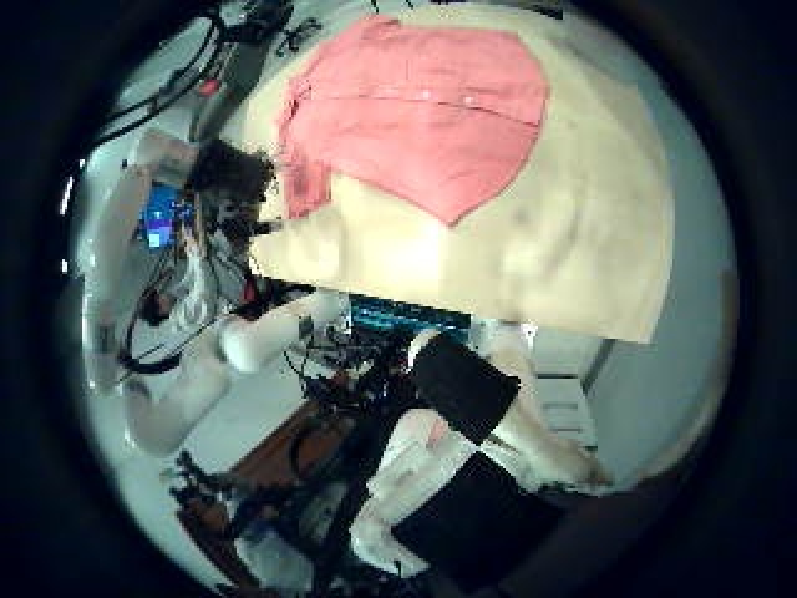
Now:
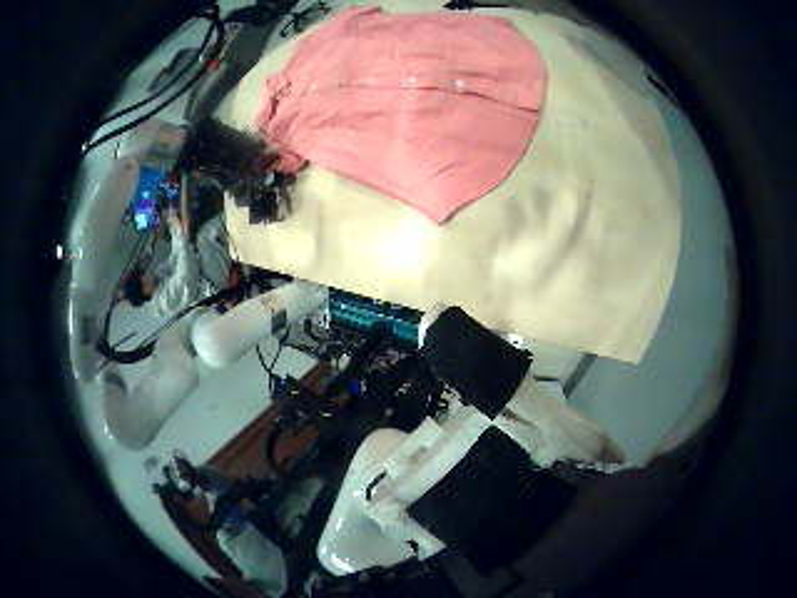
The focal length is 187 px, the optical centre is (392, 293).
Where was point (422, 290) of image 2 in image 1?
[438, 289]
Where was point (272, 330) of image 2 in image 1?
[299, 335]
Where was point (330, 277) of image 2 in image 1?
[350, 284]
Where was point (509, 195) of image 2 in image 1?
[513, 196]
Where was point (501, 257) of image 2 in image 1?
[509, 254]
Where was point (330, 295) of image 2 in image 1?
[351, 301]
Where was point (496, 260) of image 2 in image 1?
[504, 257]
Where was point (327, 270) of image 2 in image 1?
[347, 276]
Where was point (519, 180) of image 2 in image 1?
[521, 182]
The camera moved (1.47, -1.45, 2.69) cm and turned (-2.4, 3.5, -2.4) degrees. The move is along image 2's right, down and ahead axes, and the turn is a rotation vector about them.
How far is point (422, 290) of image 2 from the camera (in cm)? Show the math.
In image 1: (438, 289)
Lens distortion: small
Corrected for the turn = (438, 289) rotated by (2.4, -3.5, 2.4) degrees = (426, 283)
Parallax in y = 283 - 290 = -7 px, too small to triangulate
Depth ~ 32.1 cm
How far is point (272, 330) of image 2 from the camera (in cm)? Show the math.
In image 1: (299, 335)
Lens distortion: too large to triangulate
Depth ~ 36.4 cm
